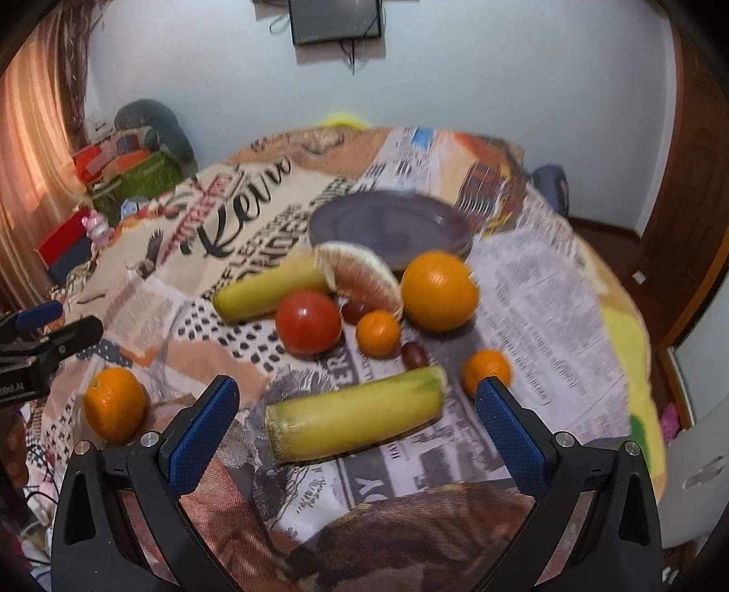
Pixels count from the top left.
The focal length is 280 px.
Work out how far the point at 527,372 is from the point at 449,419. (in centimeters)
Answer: About 7.7 cm.
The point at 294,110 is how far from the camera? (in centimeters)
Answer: About 112.9 cm.
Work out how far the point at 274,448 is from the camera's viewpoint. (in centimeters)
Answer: About 13.6 cm.
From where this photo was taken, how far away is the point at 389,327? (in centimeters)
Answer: About 20.1 cm.
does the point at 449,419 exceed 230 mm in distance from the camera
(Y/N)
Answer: N.
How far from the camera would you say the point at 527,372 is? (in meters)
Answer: About 0.187 m.
